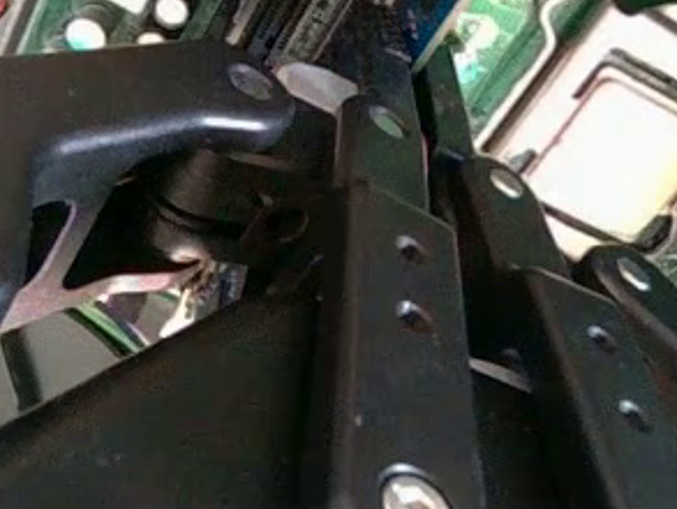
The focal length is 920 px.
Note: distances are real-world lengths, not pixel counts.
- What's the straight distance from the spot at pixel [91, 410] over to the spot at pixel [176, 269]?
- ~4.7cm
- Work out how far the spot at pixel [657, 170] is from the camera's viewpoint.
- ~19.1cm
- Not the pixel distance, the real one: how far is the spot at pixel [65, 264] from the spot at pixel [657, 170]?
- ~13.1cm
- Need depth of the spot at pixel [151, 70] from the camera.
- ~10.6cm
